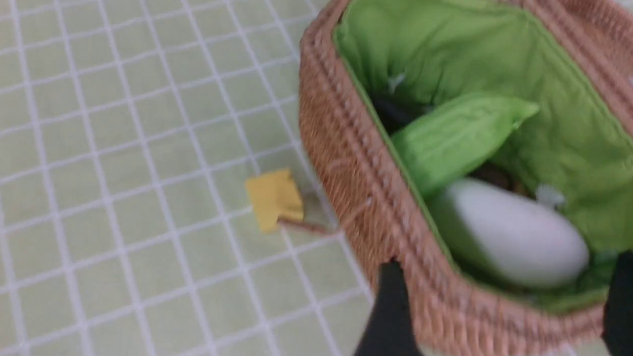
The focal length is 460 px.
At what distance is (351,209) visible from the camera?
0.29 meters

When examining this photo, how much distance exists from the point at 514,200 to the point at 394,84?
13.5cm

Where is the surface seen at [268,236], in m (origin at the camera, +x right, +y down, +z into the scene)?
(-0.037, 0.046, 0.361)

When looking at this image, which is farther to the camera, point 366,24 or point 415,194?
point 366,24

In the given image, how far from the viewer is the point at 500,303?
21.6 cm

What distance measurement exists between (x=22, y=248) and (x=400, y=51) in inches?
12.72

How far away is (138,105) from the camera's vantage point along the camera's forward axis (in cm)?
41.7

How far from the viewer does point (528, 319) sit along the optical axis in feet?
0.69

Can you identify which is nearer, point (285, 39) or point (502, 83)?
point (502, 83)

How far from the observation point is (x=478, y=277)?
0.29 m

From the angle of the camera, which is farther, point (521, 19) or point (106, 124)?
point (106, 124)

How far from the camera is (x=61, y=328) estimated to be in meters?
0.33

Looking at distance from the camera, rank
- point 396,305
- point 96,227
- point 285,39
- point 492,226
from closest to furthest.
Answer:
1. point 396,305
2. point 492,226
3. point 96,227
4. point 285,39

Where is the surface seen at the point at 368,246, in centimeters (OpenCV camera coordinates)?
(3.2, 4.3, 28.4)

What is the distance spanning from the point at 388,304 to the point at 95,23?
18.66 inches

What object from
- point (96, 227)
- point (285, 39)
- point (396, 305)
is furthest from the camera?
point (285, 39)

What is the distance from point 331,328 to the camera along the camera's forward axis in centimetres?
33.0

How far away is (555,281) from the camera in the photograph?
10.60 inches

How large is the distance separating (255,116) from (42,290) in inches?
8.40

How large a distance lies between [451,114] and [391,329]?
0.21 meters

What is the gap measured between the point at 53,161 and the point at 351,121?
26.9 centimetres

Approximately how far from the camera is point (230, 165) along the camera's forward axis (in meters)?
0.39

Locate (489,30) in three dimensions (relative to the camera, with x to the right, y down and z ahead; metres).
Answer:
(0.123, -0.105, 0.327)
